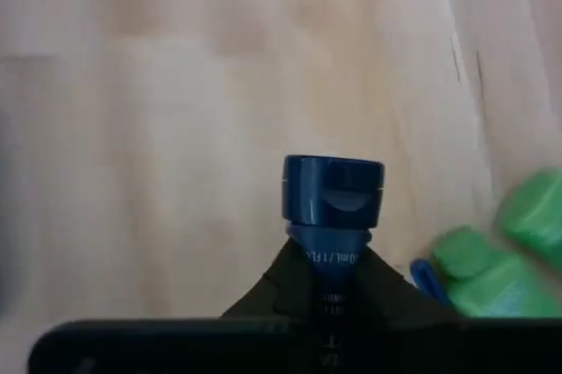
Is the green bottle at column 555, row 218 to be moved right or left in the image to line up with the gripper, which stays still? Left.
is the dark blue tube at column 333, row 186 close enough for the fingertips if they can only reach 0.6 inches? (yes/no) No.
hey, quick one: if someone slid the dark blue tube at column 333, row 186 over to the green bottle at column 555, row 218, would it be getting closer to the camera or farther from it? Farther.
